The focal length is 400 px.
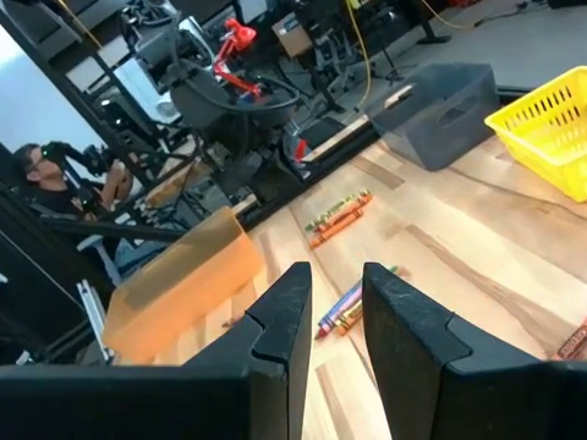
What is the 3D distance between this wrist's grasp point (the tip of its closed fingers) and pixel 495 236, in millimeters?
320

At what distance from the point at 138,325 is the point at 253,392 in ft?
1.93

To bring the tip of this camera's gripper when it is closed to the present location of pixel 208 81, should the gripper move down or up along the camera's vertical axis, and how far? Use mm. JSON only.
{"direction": "up", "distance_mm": 177}

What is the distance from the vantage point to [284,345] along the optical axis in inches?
2.51

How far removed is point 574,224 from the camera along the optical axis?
330 mm

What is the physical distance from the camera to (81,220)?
29.05 inches

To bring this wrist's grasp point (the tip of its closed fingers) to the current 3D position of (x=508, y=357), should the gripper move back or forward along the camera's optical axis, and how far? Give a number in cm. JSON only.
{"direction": "back", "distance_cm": 4.9}

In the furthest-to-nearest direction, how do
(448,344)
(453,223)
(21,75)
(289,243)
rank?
(21,75) > (289,243) > (453,223) > (448,344)

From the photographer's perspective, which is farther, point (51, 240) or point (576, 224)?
point (51, 240)

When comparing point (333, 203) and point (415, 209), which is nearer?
point (415, 209)

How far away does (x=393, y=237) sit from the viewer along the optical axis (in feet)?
1.54

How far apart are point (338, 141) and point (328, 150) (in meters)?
0.03

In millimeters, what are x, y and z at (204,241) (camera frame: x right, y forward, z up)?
(-161, 735, -39)

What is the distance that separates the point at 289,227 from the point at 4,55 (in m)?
2.94

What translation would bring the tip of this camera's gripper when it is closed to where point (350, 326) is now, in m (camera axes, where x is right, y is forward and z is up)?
(0.041, 0.284, -0.088)

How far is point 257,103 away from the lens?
1.700ft

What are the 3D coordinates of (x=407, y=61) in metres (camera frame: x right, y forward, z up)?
(1.146, 3.922, 1.585)

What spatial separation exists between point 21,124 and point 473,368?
335.7cm

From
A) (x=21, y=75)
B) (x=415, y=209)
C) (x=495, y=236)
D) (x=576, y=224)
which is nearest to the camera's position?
(x=576, y=224)

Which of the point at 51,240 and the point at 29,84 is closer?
the point at 51,240

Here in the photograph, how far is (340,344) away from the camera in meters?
0.38

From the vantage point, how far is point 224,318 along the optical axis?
0.55m

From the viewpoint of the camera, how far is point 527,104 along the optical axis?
0.43 metres

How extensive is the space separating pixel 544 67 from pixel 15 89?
134.09 inches

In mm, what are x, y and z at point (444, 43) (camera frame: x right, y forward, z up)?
(1520, 3914, 1777)

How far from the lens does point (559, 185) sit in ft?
1.16

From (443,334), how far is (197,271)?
531 millimetres
